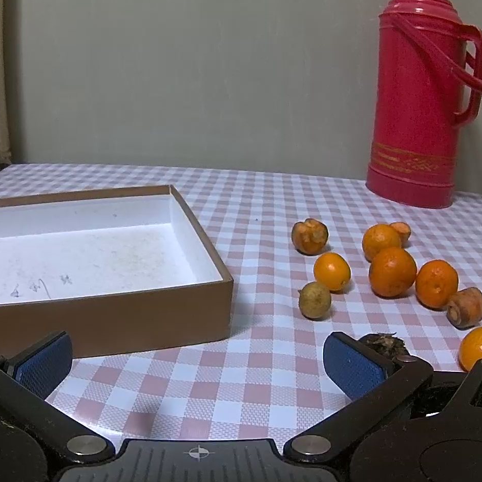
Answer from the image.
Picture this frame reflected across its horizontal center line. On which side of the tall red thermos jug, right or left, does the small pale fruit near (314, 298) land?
left
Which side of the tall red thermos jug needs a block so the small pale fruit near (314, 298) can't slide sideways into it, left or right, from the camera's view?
left
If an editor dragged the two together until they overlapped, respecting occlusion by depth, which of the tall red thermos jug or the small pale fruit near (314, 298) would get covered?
the tall red thermos jug
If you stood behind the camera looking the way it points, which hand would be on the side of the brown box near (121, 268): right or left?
left
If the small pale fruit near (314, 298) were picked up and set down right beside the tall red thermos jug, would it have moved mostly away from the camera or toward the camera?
away from the camera
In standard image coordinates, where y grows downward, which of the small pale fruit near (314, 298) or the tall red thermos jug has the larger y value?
the small pale fruit
